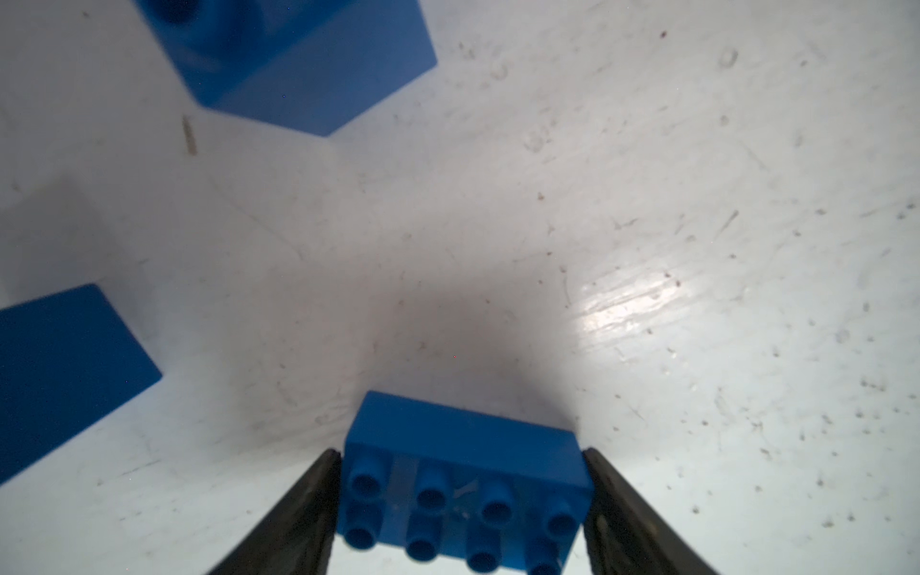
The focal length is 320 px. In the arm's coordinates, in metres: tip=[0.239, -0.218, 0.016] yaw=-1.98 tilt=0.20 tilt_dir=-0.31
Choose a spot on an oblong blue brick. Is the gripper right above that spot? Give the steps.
Oblong blue brick: at (464, 480)
Where the gripper would land: (458, 463)
Gap right in the picture ≈ 0.002 m
Gap up in the picture ≈ 0.008 m, after correcting for the viewing angle (in raw pixels, the point is below the landing spot)
Picture right, in the arm's axes = (cos(yaw), sin(yaw)) = (cos(-1.98), sin(-1.98)) = (-0.398, -0.917)
Picture up, in the arm's axes = (-sin(yaw), cos(yaw)) = (0.917, -0.398)
Move = gap right × picture right + gap up × picture up = 0.002 × (-0.398, -0.917) + 0.008 × (0.917, -0.398) = (0.007, -0.005) m
Target = tip + move = (0.239, -0.218) + (0.007, -0.005) = (0.246, -0.223) m
Length of the move = √(0.007² + (-0.005)²) = 0.009 m
Lined up (within 0.02 m)? 0.009 < 0.02, so yes
